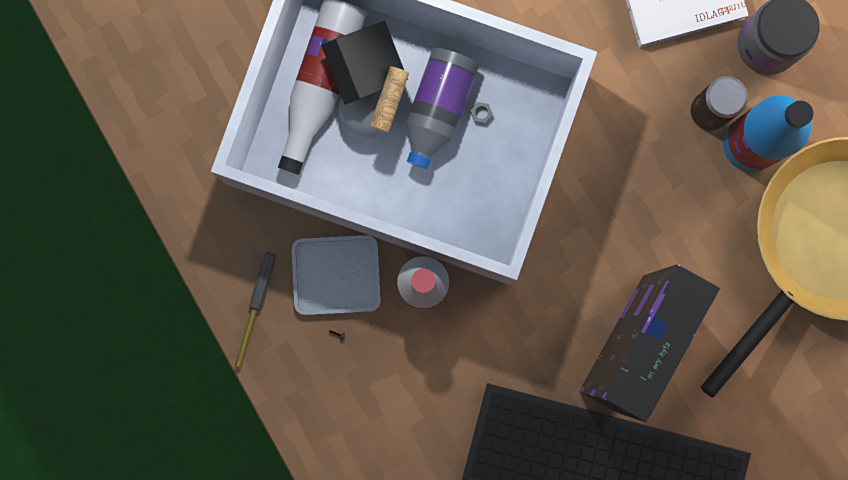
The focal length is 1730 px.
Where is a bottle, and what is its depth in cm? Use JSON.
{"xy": [768, 133], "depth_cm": 208.8}
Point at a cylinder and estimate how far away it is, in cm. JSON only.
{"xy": [389, 99], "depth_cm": 219.4}
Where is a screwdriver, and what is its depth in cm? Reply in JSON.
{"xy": [257, 299], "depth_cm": 227.6}
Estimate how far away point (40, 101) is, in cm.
311.2
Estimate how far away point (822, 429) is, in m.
2.282
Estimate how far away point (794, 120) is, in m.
2.005
